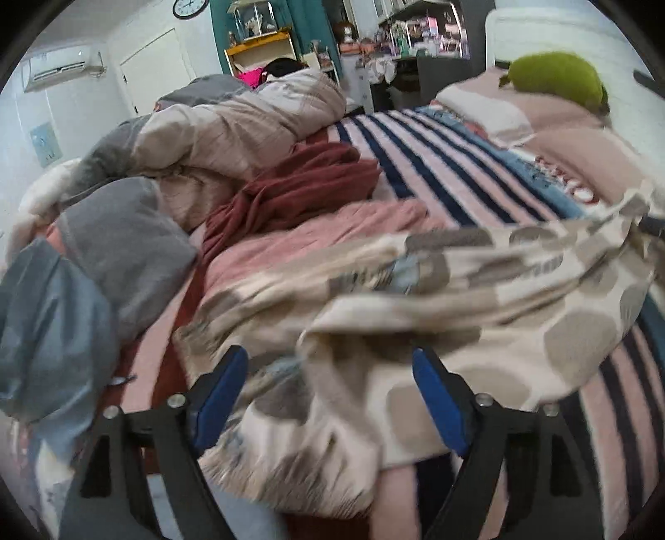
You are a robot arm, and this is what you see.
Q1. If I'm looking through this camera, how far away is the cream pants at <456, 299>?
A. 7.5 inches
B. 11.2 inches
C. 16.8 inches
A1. A

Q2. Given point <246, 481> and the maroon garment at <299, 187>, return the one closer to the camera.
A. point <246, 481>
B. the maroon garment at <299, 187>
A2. A

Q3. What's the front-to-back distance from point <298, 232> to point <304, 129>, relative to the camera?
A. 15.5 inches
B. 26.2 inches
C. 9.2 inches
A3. A

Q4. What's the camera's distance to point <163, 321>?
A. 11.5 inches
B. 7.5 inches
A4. A

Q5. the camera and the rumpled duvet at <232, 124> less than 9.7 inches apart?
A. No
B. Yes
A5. A

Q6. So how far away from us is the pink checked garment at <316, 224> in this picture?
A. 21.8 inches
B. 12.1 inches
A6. B

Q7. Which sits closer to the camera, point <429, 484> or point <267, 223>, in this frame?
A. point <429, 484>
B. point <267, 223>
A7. A

